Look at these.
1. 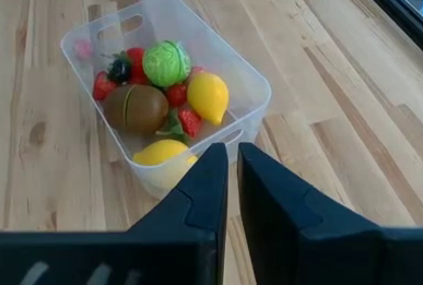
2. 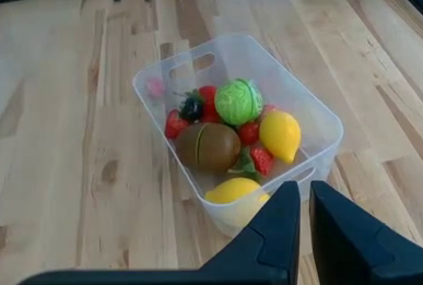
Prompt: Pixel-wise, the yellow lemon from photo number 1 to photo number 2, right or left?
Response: Right

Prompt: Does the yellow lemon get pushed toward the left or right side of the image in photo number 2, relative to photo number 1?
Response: Right

